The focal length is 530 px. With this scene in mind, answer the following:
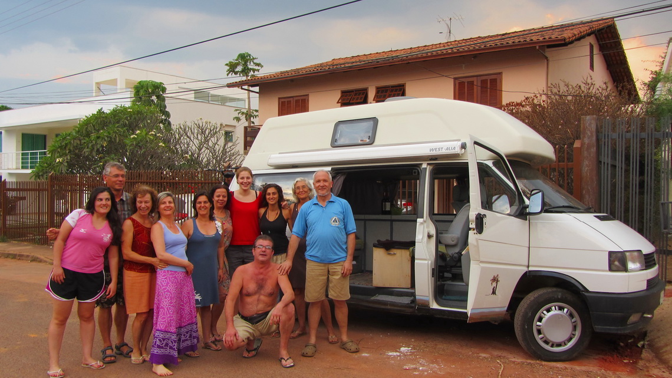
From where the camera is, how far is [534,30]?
15766 millimetres

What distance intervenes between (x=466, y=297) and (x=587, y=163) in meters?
3.59

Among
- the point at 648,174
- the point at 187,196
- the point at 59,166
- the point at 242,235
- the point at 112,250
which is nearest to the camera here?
the point at 112,250

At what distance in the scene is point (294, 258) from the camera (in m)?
5.95

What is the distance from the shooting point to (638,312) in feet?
15.8

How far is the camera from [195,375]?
4762mm

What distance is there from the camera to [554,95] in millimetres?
12617

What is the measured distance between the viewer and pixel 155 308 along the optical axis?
484 cm

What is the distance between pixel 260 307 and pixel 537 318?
2.65 meters

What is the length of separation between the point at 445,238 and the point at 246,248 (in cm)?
220

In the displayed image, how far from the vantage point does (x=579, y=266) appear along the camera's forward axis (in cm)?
495

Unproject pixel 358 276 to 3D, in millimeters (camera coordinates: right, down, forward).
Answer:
(298, 1144, 7004)

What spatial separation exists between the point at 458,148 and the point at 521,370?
7.09 ft

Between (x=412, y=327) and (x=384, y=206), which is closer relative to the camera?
(x=412, y=327)

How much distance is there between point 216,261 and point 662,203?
5821 mm

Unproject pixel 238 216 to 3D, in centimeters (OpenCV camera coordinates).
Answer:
(-107, 30, 584)

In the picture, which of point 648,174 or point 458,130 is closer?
point 458,130

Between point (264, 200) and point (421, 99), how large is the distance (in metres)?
2.12

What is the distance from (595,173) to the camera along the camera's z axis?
25.8 feet

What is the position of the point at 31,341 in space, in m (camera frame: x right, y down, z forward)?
(-3.32, 1.66, 5.83)

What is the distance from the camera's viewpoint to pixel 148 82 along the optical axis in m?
26.8

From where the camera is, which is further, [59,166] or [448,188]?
[59,166]

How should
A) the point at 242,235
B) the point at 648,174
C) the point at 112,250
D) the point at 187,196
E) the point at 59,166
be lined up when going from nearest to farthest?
the point at 112,250, the point at 242,235, the point at 648,174, the point at 187,196, the point at 59,166
